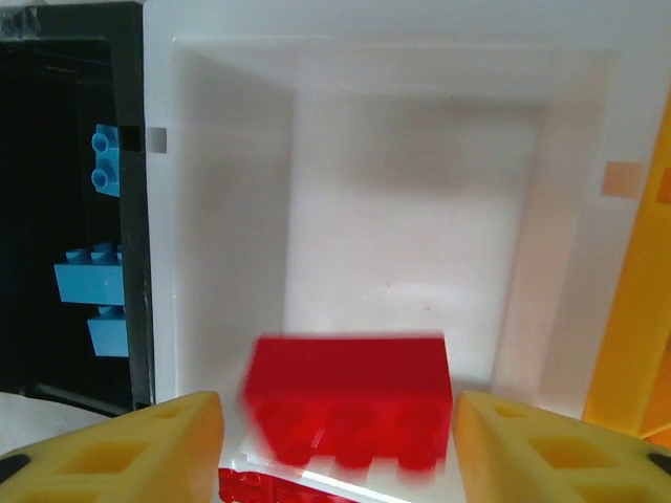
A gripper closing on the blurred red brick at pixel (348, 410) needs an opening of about 47 millimeters.
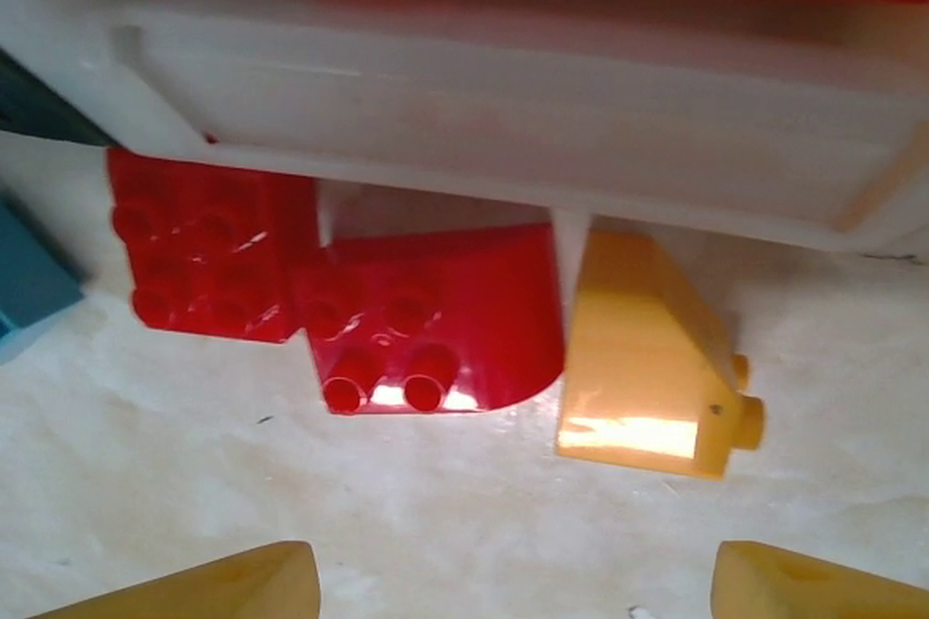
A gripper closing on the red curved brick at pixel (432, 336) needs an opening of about 34 millimeters.
